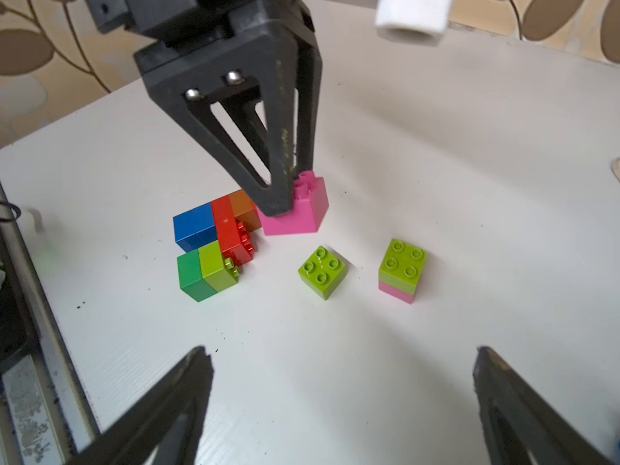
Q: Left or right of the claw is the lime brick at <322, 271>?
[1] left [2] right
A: [1] left
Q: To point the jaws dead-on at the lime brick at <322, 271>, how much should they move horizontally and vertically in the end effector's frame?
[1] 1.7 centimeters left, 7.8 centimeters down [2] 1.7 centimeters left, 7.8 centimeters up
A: [1] 1.7 centimeters left, 7.8 centimeters down
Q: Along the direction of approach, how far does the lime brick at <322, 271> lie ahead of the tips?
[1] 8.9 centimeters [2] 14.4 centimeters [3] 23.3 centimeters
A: [2] 14.4 centimeters
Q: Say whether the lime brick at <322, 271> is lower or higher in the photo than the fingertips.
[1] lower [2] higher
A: [2] higher
